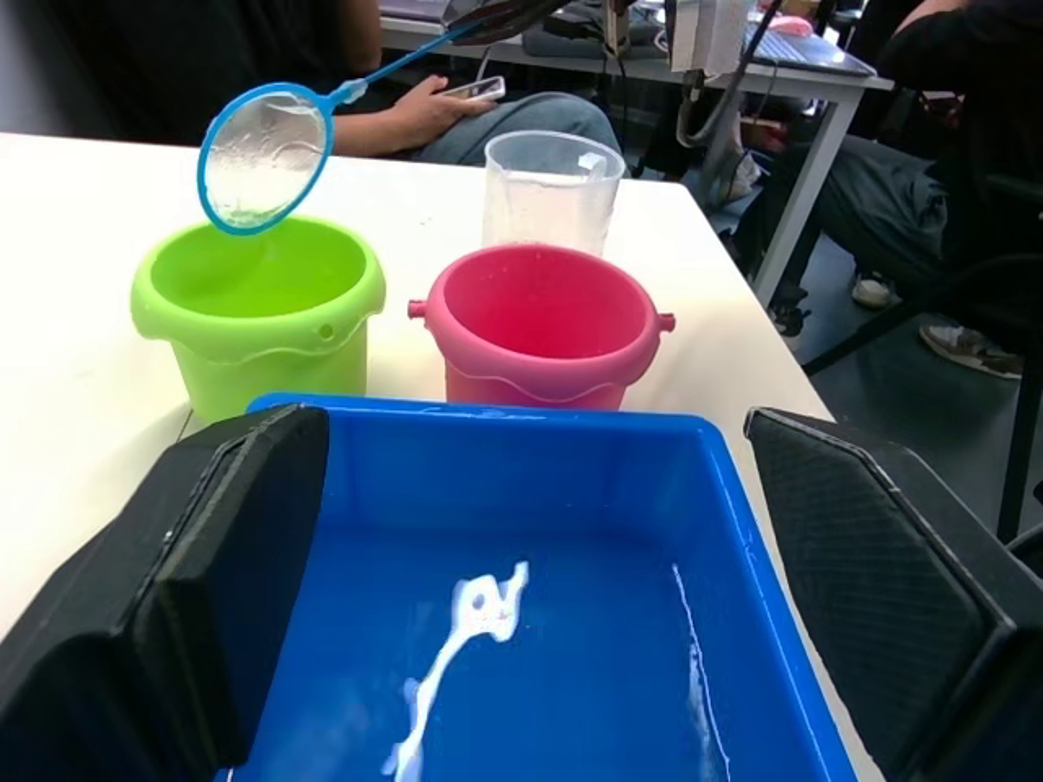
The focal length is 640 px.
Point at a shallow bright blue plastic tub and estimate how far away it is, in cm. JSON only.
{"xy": [654, 663], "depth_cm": 24.7}
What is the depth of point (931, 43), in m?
0.941
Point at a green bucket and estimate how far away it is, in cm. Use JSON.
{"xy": [269, 284], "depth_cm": 34.1}
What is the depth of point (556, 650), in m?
0.250
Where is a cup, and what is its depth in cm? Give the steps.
Pixel: (551, 183)
Edge pixels: (486, 185), (614, 196)
Size in pixels = √((614 - 486)² + (196 - 185)²) = 128 px
Actual size ≈ 8.2 cm
Distance = focal length · actual size / size in pixels = 640 · 8.2 / 128 = 41.0 cm
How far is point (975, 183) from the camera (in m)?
1.016
